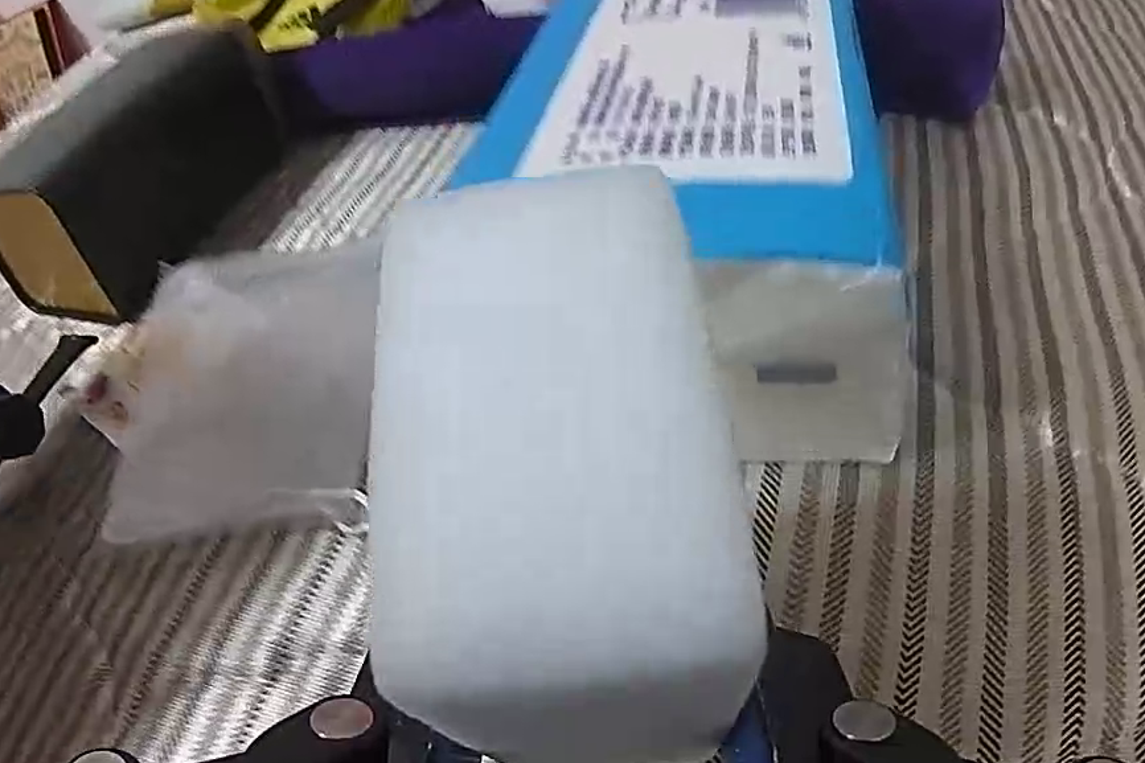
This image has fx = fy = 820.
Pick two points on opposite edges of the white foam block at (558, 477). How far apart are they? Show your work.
Physical span ≈ 3.6 cm
Edges: (370, 501), (734, 456)
Span in pixels = sqrt((734 - 370)^2 + (501 - 456)^2) = 367 px
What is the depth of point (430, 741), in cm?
7.7
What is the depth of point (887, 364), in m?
0.140
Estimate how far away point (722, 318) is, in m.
0.139
